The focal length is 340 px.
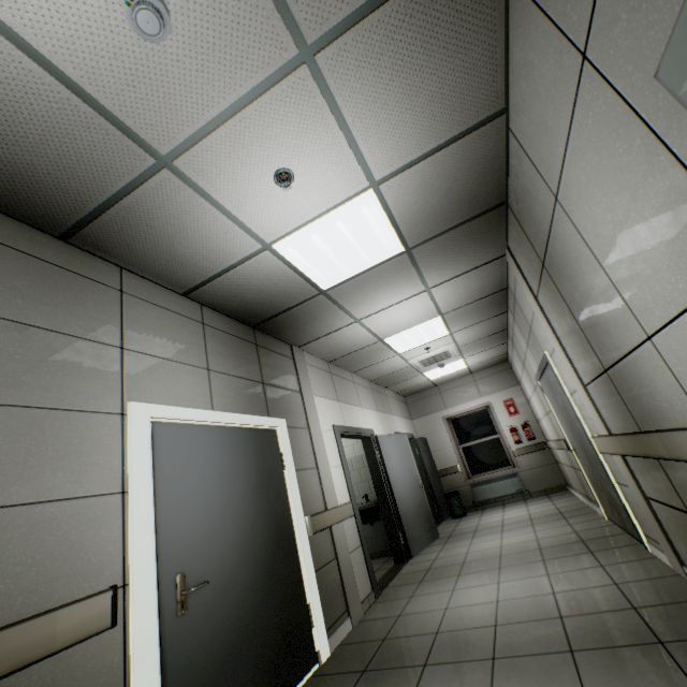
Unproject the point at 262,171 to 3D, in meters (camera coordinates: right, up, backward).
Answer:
(-0.53, 1.13, -2.25)

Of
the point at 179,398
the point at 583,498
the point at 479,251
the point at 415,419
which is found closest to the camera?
the point at 179,398

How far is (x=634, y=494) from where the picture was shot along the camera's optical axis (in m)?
3.07

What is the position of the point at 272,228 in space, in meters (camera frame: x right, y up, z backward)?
(-0.57, 0.92, -2.73)

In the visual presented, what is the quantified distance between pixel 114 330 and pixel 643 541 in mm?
5170

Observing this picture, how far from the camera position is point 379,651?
2924 mm

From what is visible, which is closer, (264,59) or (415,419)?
(264,59)

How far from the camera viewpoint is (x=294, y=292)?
364cm

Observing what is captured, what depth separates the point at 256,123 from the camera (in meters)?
1.97

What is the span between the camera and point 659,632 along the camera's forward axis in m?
2.16

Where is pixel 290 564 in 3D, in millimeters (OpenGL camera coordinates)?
(-483, -2004, -3121)

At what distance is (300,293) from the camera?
3.69 m

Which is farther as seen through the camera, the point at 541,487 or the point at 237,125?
the point at 541,487

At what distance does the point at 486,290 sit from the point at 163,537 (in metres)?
4.56

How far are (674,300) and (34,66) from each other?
2956 mm

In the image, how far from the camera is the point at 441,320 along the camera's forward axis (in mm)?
5410

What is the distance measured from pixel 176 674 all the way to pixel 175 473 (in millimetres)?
1098

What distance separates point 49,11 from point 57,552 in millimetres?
2397

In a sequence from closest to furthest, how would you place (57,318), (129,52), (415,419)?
(129,52), (57,318), (415,419)

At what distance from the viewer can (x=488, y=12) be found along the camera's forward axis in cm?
176

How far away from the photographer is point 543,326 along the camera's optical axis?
12.3ft

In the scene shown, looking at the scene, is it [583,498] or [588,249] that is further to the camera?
[583,498]

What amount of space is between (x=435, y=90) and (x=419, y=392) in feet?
28.4
